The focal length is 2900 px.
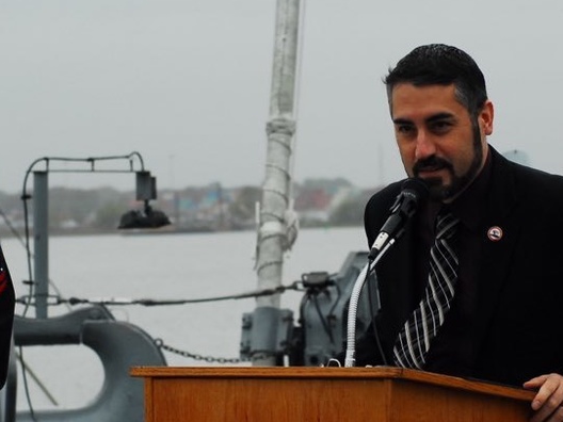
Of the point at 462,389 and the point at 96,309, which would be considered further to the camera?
the point at 96,309

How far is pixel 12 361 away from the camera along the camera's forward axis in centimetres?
1147

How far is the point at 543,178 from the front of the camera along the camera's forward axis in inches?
230

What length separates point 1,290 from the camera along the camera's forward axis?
6.42 m

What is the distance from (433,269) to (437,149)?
1.16 feet

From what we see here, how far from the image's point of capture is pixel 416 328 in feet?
18.8

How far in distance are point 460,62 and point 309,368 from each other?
3.11 feet

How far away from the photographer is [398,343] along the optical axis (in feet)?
18.9

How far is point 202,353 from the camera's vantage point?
5964 centimetres

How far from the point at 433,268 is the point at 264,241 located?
1326 cm

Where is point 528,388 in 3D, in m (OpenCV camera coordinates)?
(0.46, 0.33, 5.34)

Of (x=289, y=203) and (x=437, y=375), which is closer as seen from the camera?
(x=437, y=375)

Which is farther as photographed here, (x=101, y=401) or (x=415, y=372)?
(x=101, y=401)

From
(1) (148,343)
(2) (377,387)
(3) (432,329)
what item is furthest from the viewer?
(1) (148,343)

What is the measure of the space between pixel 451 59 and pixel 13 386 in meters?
7.83

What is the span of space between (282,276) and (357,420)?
563 inches

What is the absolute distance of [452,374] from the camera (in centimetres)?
556

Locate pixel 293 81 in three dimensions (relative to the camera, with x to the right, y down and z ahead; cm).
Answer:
(8, -86, 1936)

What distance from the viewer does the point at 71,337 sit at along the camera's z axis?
1823cm

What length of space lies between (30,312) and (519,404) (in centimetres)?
2995

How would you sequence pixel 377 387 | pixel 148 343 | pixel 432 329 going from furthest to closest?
1. pixel 148 343
2. pixel 432 329
3. pixel 377 387

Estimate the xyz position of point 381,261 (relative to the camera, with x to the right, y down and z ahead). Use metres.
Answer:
(0.20, 0.10, 5.80)

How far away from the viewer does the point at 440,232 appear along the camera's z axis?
5.77 metres
